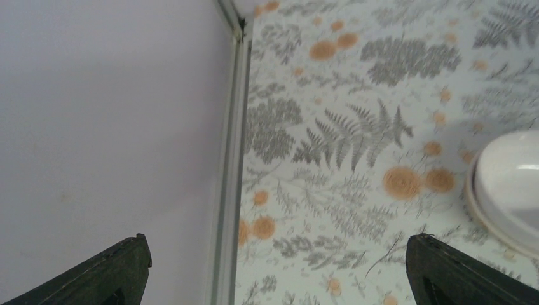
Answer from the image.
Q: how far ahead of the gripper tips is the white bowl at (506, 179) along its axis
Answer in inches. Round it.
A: 7 in
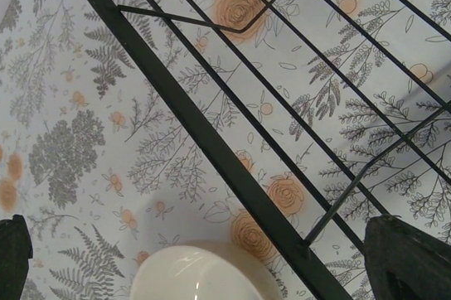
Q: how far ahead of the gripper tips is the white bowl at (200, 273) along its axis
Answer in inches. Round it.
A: 5 in
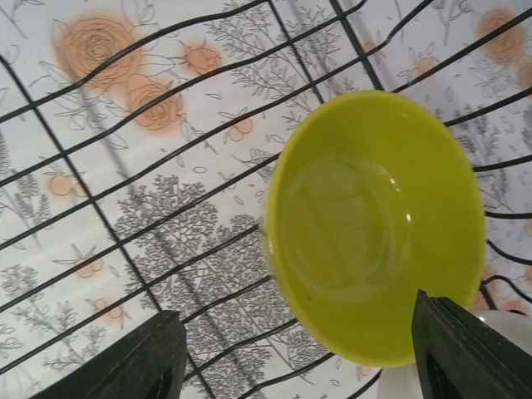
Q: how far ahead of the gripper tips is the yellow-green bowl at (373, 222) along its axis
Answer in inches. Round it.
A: 5 in
